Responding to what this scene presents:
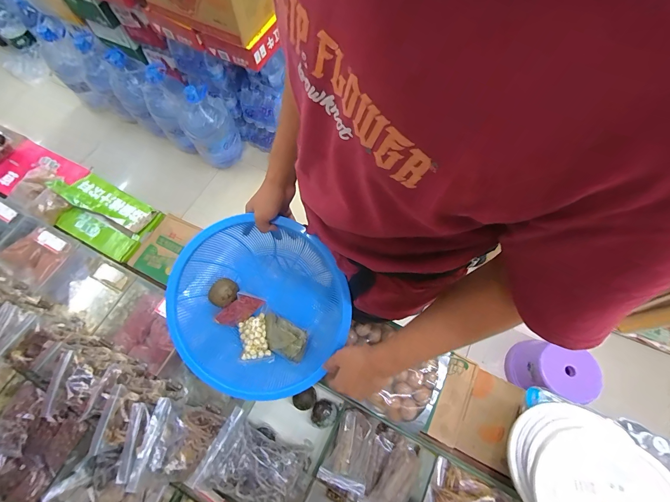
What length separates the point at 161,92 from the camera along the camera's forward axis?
1396 millimetres

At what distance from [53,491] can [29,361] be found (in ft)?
0.770

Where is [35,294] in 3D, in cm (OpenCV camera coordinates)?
(-72.7, 10.5, 72.1)

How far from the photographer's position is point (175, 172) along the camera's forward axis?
160.6 centimetres

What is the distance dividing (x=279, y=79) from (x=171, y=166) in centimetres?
77.1

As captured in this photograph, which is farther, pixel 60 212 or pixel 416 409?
pixel 60 212

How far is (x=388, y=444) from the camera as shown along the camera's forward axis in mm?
624

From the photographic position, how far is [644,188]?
14.2 cm

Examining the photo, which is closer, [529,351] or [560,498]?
[560,498]

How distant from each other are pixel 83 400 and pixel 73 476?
4.87 inches

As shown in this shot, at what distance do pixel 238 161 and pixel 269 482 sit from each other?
1510 mm

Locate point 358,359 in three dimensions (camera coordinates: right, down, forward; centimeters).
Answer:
(3.7, 16.8, 45.9)

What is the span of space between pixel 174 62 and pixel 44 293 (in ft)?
4.201

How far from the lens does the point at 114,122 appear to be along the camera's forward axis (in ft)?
5.779

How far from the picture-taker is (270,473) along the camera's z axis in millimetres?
532

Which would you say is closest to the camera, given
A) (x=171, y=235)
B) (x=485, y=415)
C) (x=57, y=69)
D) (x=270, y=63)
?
(x=485, y=415)

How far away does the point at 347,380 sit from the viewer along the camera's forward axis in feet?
1.621

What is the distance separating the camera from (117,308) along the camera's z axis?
757 millimetres

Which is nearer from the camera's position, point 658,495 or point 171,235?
point 658,495

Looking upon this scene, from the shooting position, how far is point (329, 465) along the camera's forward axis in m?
0.606

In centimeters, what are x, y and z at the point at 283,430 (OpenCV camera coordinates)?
(-11.8, 41.5, 68.4)

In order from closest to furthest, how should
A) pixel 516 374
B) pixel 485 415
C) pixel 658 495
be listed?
1. pixel 658 495
2. pixel 485 415
3. pixel 516 374

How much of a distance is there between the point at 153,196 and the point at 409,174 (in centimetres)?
171.5
